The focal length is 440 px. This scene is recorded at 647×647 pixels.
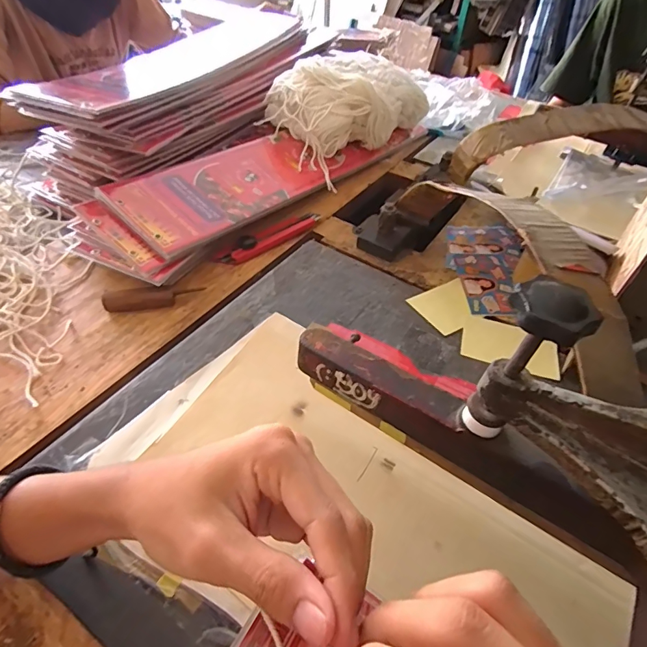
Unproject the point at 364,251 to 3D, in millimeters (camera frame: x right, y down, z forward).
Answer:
(48, -86, 519)

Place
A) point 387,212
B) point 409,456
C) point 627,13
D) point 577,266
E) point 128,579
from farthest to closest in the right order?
point 627,13 > point 387,212 > point 409,456 > point 577,266 > point 128,579

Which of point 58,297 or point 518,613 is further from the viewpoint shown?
point 58,297

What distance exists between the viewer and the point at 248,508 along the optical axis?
0.187 m

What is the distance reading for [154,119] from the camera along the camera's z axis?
1.623 feet

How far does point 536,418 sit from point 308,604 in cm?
13.8

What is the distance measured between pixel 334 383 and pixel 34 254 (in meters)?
0.381

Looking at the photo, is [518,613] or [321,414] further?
[321,414]

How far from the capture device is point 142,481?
205 millimetres

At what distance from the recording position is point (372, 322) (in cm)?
43.6

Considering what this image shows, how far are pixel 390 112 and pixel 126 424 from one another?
21.21 inches

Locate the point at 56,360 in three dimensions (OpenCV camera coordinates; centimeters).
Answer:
(-23.2, 3.2, 37.9)

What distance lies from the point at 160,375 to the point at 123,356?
0.047 metres

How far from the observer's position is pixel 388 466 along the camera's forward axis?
32.5 cm

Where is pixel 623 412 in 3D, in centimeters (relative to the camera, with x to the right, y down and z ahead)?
(13.7, 4.0, 19.9)

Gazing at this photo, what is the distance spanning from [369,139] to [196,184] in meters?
0.269

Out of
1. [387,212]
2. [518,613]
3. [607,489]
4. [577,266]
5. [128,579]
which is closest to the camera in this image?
[518,613]

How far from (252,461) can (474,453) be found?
0.470 feet

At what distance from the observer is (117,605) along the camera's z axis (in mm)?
259

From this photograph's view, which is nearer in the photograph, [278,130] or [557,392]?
[557,392]

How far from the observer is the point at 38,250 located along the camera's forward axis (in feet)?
1.553

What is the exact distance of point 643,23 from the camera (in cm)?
95.0

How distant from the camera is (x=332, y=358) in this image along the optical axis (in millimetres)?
289
